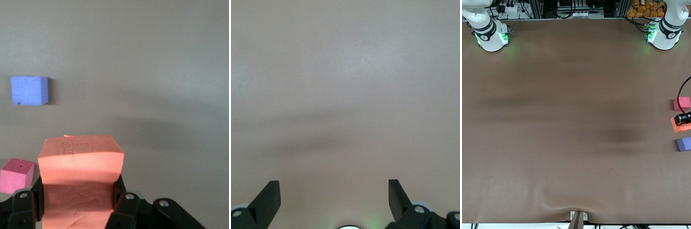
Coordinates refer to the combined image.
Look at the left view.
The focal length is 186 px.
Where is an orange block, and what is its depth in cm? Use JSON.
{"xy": [79, 183], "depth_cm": 13.4}
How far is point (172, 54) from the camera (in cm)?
41.6
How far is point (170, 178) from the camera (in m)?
0.48
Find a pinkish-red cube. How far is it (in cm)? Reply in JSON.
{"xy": [15, 175], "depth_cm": 42.3}
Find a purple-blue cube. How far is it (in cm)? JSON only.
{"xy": [29, 90], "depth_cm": 37.9}
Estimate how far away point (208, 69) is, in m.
0.42
